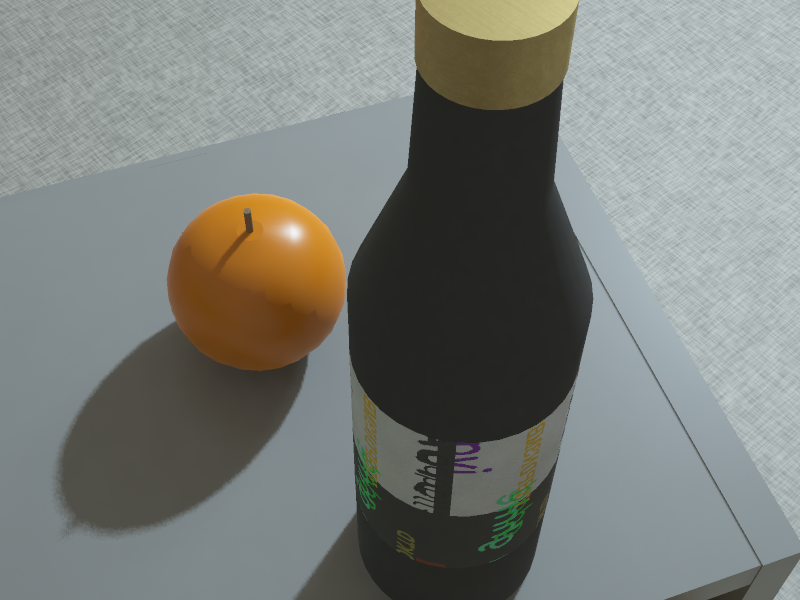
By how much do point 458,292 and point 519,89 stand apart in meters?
0.06

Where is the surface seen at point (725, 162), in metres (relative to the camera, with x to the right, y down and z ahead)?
(0.309, -0.131, 1.155)

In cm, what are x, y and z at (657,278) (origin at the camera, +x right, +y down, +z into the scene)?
(22.7, -1.9, 107.3)

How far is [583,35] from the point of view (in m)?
1.26

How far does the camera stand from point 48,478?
41.9cm

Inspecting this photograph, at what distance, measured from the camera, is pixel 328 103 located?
1196 millimetres

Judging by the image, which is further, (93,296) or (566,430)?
(93,296)

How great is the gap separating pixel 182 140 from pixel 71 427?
30.18 inches

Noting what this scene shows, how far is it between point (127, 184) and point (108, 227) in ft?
0.08

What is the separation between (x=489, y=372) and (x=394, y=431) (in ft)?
0.13

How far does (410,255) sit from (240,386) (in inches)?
7.49

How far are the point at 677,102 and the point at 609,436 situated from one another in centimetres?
83.3

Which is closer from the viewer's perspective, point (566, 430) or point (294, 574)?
point (294, 574)

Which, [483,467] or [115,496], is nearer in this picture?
[483,467]

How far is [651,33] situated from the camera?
1.26 m

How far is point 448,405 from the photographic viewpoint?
284 millimetres

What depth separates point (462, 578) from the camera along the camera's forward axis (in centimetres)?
36.5

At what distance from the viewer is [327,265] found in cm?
41.6

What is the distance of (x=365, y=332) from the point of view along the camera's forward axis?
286 millimetres

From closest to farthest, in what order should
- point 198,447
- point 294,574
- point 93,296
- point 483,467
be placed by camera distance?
point 483,467
point 294,574
point 198,447
point 93,296

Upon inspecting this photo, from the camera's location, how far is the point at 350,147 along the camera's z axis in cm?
51.1

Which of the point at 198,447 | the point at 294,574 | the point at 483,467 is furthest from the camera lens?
the point at 198,447

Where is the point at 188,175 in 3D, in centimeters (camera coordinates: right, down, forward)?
(-8.7, -5.1, 50.1)
